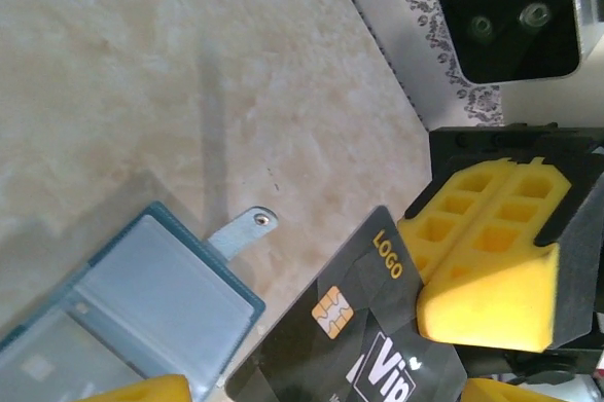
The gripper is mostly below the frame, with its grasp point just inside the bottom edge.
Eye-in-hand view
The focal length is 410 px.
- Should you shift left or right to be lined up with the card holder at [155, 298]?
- Left.
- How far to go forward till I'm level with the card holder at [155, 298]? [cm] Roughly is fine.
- 13 cm.
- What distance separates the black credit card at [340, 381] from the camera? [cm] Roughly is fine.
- 10 cm.
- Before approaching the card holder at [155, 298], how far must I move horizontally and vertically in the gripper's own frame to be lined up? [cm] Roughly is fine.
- Left by 10 cm / down by 6 cm.
